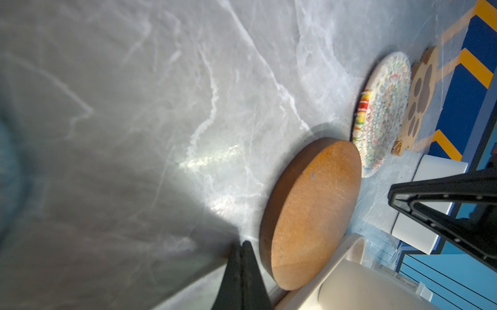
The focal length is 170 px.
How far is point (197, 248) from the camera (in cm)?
8.1
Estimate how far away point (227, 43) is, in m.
0.066
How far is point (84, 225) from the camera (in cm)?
5.4
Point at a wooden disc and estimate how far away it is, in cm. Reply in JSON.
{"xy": [312, 212], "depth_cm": 11.6}
